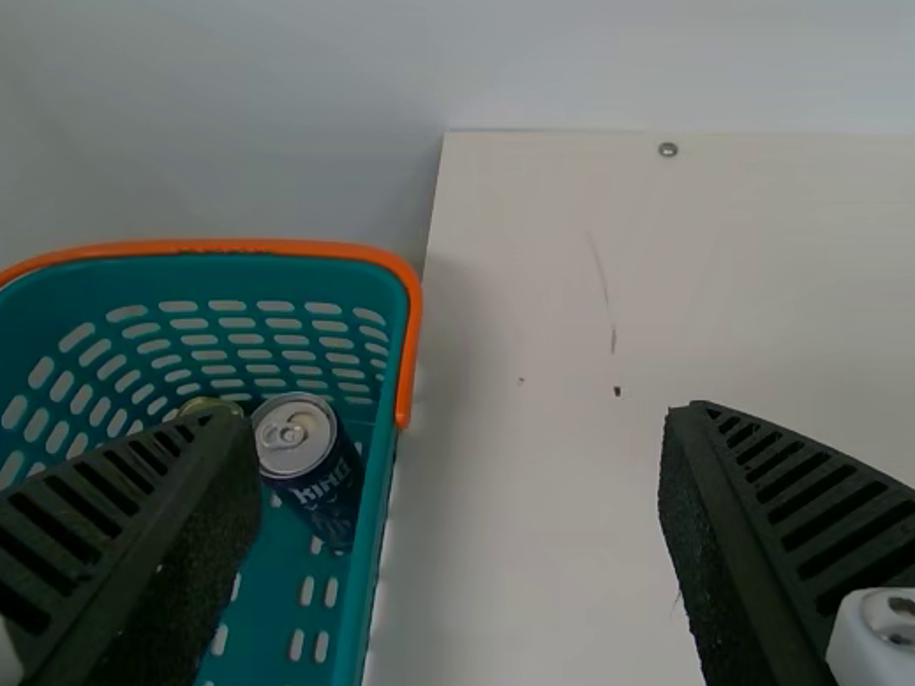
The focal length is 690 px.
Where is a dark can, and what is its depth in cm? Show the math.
Position in the image: (312, 468)
Edges: (276, 492), (355, 449)
Span in the image = sqrt((355 - 276)**2 + (492 - 449)**2) = 90 px
Actual span ~ 5.1 cm
Distance = focal length * actual span / span in the image = 690 * 5.1 / 90 = 39.1 cm
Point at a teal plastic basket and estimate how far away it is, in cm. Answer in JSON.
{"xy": [89, 344], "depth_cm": 45.7}
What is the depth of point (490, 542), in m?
0.372
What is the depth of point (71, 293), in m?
0.433
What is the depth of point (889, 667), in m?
0.062
